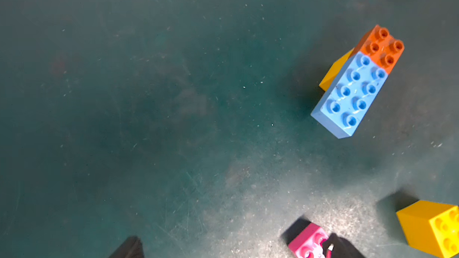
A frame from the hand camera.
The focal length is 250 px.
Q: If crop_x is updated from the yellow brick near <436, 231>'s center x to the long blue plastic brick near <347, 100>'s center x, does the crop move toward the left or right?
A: Left.
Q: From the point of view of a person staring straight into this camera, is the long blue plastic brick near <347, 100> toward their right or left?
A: Left.
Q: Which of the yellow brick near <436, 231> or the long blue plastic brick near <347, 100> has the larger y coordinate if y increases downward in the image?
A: The yellow brick.
